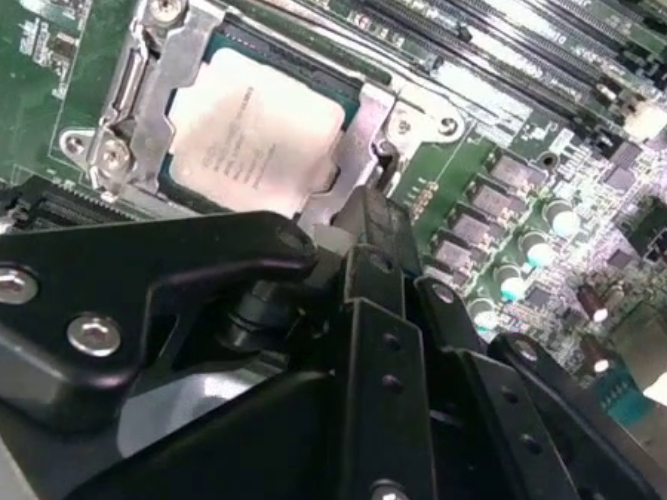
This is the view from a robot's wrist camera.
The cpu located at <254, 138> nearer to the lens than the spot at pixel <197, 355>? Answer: No
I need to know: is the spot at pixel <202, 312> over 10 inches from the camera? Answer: No
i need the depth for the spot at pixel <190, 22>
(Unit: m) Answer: 0.151 meters
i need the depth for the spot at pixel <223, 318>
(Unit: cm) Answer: 10.6 centimeters
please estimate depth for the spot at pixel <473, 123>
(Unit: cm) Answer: 16.9 centimeters
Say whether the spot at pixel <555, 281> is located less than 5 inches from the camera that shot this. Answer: No
